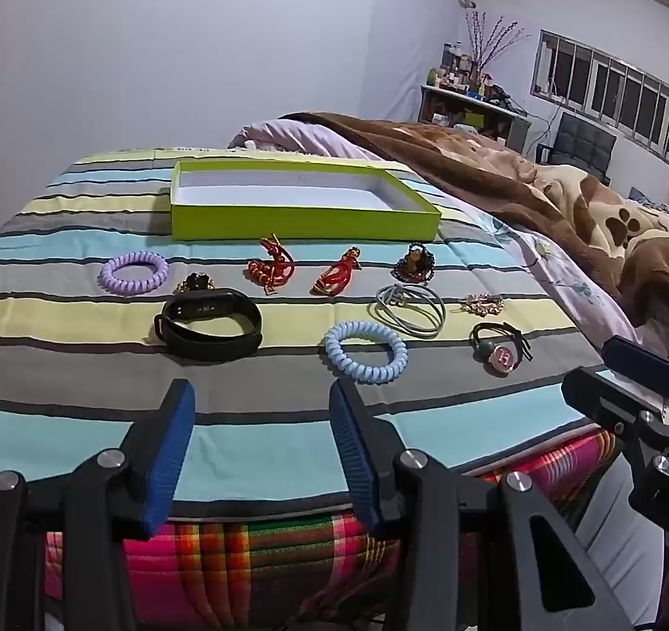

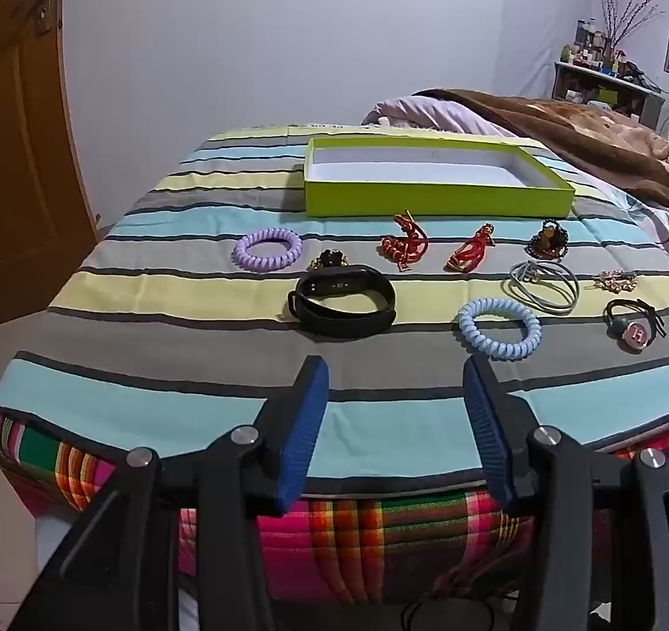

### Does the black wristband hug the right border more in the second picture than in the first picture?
yes

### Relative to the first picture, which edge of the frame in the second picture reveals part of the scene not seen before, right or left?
left

